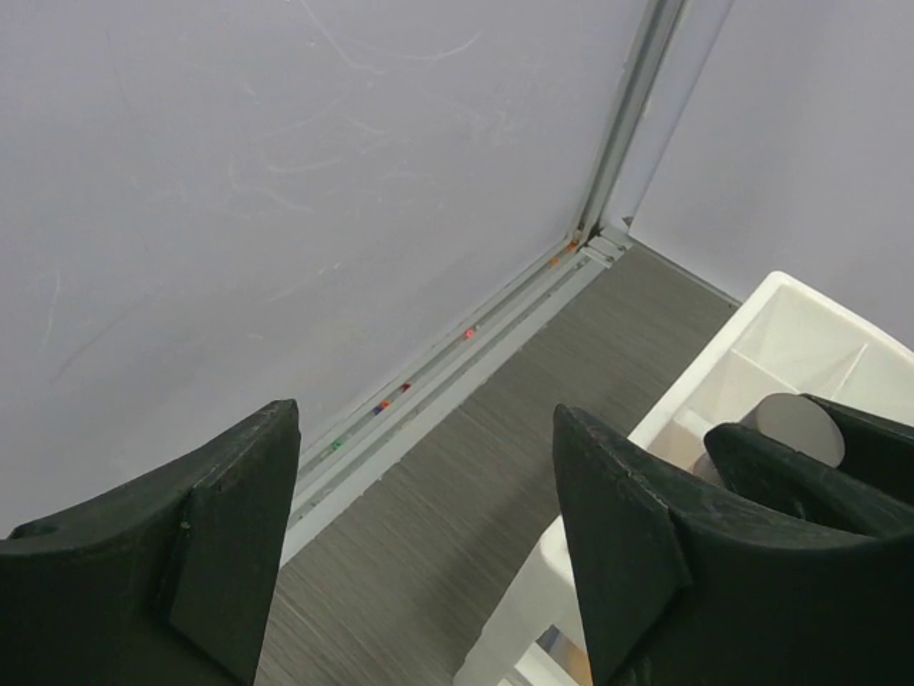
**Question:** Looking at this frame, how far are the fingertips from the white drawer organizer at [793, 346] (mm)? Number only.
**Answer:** 293

